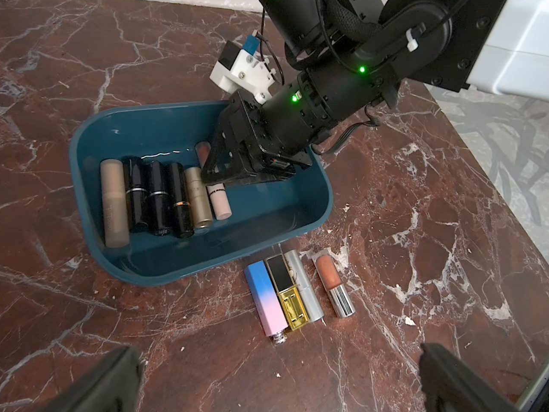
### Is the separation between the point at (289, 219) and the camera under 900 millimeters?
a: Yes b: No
a

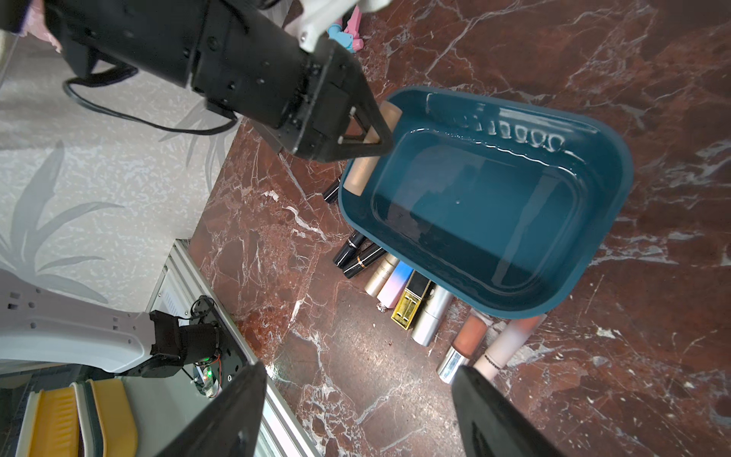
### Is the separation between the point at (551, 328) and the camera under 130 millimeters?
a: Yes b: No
b

